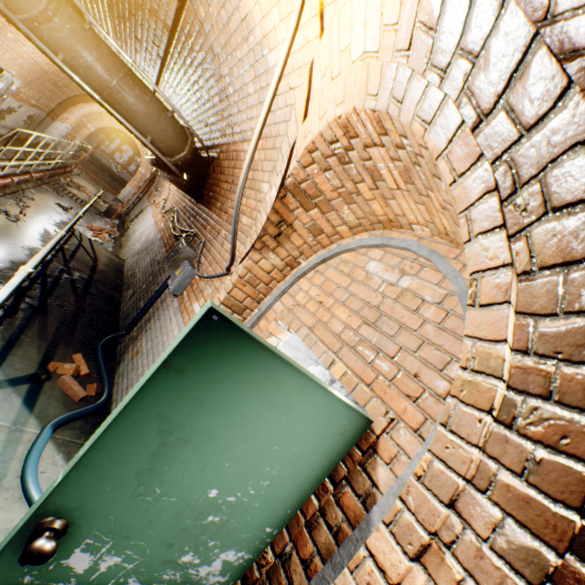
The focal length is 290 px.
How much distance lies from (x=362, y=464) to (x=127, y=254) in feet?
29.4

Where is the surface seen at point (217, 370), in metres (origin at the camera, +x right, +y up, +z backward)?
(-0.28, -0.29, -1.10)

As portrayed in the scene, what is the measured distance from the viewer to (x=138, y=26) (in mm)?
4000

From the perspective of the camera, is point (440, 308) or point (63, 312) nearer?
point (440, 308)

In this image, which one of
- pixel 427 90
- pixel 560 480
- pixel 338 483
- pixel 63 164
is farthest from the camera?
pixel 63 164

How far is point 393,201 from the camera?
1.84m

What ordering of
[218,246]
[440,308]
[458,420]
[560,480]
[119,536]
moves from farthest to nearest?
[218,246]
[440,308]
[119,536]
[458,420]
[560,480]

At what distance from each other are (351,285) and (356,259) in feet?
0.81

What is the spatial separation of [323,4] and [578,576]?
2.42m

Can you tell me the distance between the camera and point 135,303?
506 centimetres

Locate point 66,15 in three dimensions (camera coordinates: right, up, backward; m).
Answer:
(-2.03, 2.48, -2.63)

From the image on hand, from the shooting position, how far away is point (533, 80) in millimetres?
803

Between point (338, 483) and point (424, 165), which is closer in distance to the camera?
point (424, 165)

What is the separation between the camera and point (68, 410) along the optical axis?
2.91 metres

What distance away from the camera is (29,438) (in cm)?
244

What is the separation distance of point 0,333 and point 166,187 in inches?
314

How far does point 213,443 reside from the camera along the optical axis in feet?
3.88

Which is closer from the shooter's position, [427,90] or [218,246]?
[427,90]

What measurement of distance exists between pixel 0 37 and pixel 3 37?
0.06m

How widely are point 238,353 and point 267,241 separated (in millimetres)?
1469

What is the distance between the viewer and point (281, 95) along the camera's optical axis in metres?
2.23

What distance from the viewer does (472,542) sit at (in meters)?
0.81

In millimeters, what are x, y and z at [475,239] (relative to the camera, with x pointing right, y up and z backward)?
(568, 163, -906)
